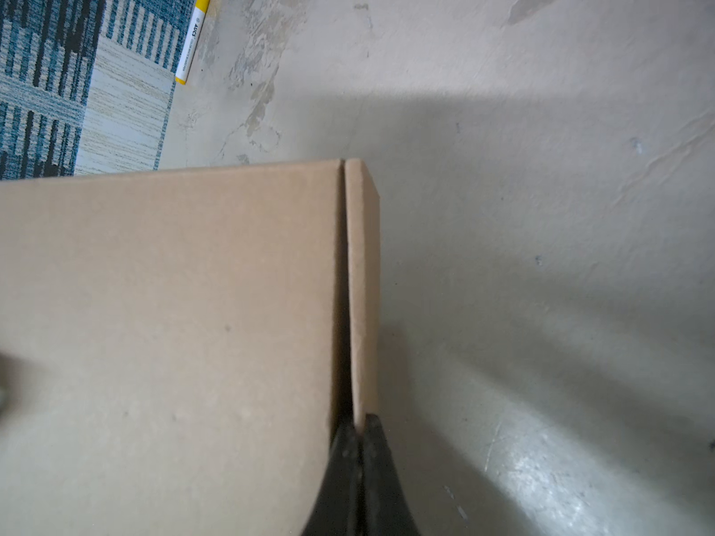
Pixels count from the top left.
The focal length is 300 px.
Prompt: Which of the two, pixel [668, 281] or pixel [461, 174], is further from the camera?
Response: Pixel [461, 174].

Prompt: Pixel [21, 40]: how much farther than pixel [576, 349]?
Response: About 31.7 centimeters.

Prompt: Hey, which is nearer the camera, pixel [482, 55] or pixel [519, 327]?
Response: Pixel [519, 327].

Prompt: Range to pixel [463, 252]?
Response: About 16.0 centimeters.

